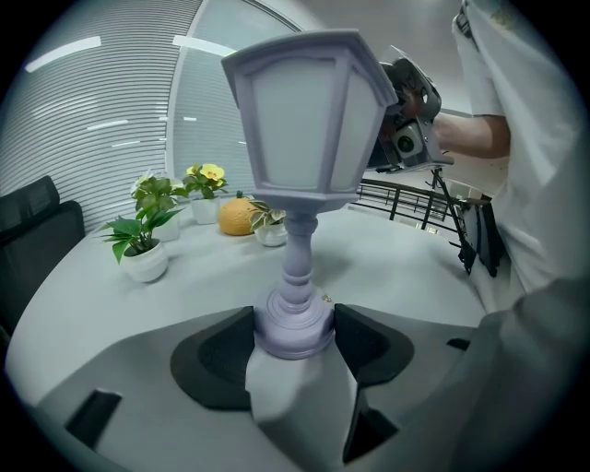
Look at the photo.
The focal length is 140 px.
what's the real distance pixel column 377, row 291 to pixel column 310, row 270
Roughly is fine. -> 12 cm
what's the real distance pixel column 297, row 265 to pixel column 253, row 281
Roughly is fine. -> 10 cm
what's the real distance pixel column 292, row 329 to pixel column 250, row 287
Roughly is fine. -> 8 cm
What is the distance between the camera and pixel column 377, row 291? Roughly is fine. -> 15 cm
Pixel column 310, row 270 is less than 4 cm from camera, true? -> no
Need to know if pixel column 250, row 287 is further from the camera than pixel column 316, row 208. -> yes
